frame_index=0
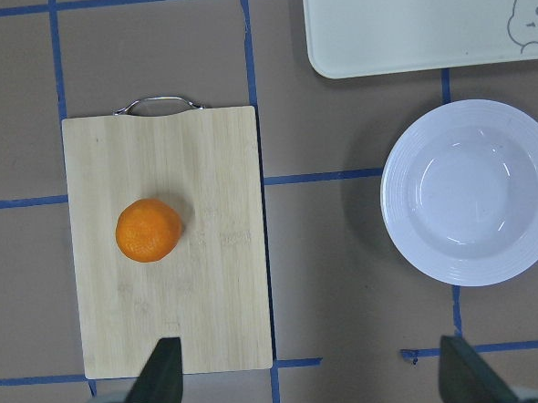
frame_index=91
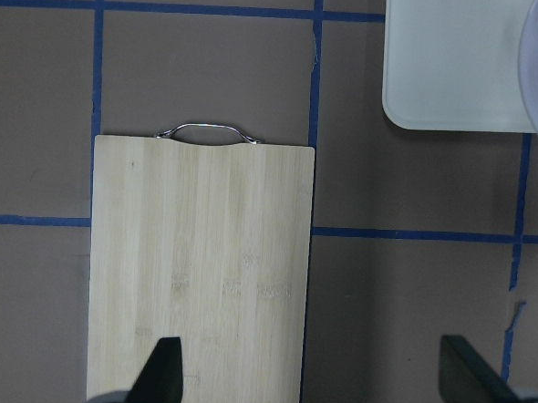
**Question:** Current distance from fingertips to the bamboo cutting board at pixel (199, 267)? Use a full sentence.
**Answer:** The distance from the fingertips to the bamboo cutting board at pixel (199, 267) is 33.0 cm.

